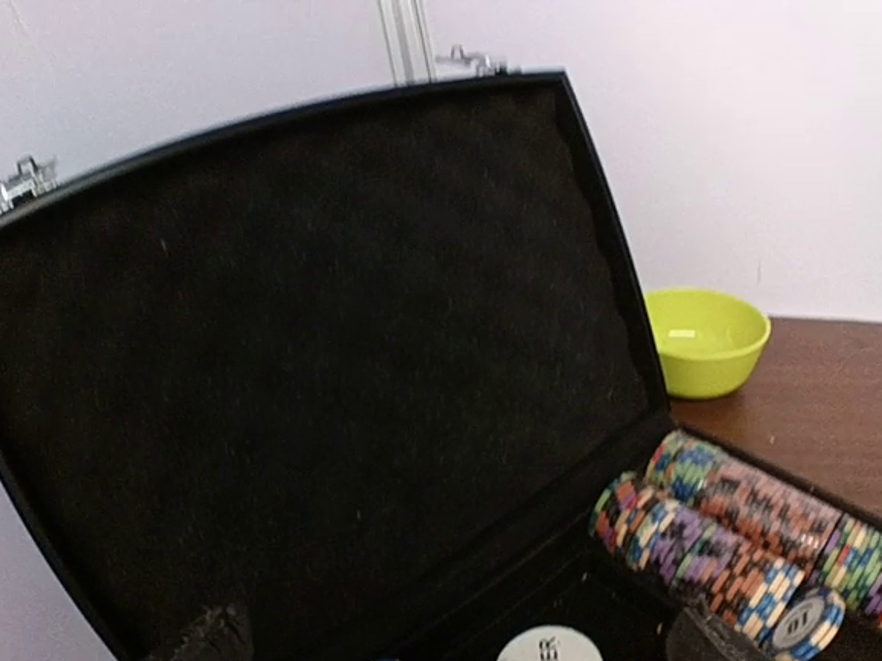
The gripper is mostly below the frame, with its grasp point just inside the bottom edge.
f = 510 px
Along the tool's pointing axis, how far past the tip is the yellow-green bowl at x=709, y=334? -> Roughly 29.6 centimeters
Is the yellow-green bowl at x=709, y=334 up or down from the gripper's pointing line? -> Down
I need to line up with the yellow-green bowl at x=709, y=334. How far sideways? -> 19.8 centimeters to the right
